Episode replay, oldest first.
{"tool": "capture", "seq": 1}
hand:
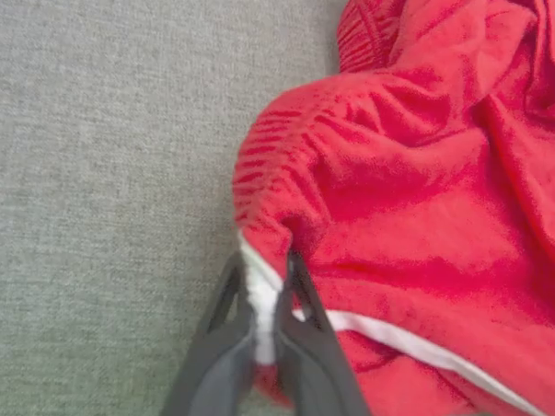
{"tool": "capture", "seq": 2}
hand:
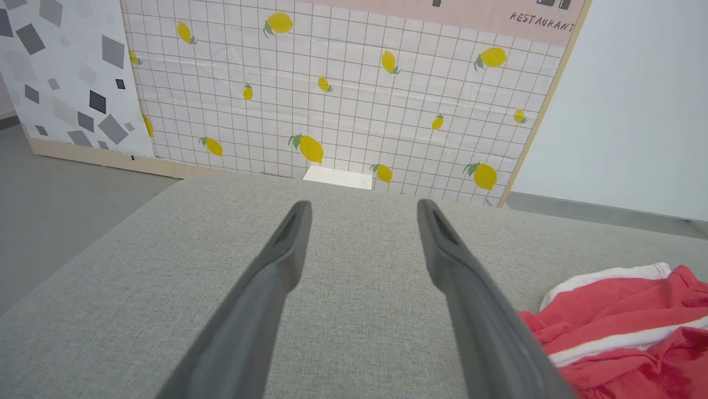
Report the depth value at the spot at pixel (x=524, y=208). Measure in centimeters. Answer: Approx. 116.6cm.
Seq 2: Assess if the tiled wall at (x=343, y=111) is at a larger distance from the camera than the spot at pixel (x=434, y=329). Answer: Yes.
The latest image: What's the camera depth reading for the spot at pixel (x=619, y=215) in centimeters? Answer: Approx. 114.8cm.
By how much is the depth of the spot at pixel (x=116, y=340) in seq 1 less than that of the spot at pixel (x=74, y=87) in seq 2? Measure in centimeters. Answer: 77.6cm.
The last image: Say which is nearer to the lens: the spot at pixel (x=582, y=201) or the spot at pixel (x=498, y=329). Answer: The spot at pixel (x=498, y=329).
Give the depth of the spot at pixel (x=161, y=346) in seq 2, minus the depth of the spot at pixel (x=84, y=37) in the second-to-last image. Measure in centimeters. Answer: 3.5cm.
